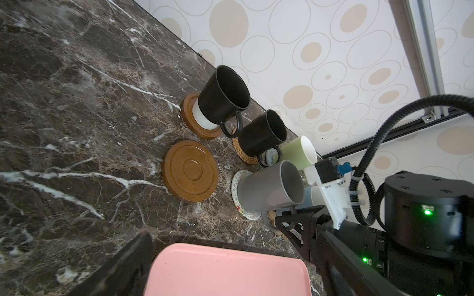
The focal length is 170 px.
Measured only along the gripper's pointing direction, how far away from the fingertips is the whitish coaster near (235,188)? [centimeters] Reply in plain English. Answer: Projected onto the approach axis, the distance from the fingertips to the whitish coaster near (235,188) comes to 23 centimeters.
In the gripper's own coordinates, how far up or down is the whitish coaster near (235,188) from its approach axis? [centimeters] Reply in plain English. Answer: In the gripper frame, the vertical correction needed to align with the whitish coaster near (235,188) is 15 centimeters down.
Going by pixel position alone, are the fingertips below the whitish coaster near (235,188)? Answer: Yes.
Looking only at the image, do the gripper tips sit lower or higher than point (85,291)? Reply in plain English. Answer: In the image, the gripper tips appear higher than point (85,291).
